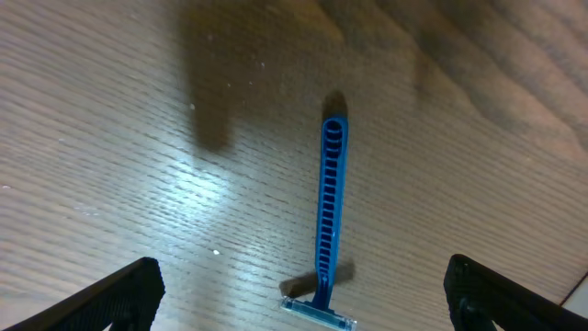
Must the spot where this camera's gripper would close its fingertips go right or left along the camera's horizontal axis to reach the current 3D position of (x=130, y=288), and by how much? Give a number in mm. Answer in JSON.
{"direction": "left", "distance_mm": 44}

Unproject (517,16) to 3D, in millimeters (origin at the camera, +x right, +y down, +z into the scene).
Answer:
(96, -66, 129)

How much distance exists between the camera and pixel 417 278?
0.179 meters

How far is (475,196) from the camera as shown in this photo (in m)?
0.162

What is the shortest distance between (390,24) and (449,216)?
0.107 metres

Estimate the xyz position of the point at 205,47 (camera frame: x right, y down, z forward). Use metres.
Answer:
(-0.038, -0.048, 0.121)

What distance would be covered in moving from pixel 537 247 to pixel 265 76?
0.625ft

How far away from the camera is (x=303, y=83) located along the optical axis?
0.131 m

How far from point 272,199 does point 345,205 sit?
0.125 ft

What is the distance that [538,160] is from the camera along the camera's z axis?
0.158 m

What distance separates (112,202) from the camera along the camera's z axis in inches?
5.58

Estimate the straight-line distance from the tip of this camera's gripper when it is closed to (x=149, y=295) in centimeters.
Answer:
4.4

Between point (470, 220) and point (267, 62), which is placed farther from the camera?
point (470, 220)

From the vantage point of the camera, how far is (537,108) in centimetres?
14.6

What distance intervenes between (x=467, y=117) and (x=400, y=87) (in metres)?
0.039

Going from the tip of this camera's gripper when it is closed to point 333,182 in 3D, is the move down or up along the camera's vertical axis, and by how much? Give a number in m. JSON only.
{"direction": "up", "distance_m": 0.026}

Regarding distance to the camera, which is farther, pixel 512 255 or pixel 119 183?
pixel 512 255

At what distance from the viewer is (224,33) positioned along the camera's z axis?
0.120 m

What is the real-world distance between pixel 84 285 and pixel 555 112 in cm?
26.0

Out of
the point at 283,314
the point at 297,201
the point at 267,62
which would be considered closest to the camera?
the point at 267,62

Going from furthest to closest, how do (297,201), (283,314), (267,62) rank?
(283,314) > (297,201) > (267,62)

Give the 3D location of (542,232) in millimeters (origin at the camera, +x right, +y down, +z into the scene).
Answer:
(145, 39, 177)

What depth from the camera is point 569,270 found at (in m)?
0.191

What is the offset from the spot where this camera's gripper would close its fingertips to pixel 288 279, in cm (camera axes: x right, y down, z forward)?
(-0.5, 3.0, 7.4)

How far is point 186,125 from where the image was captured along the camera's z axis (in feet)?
0.433

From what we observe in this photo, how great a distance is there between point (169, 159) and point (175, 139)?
0.010 m

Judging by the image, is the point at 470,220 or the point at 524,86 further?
the point at 470,220
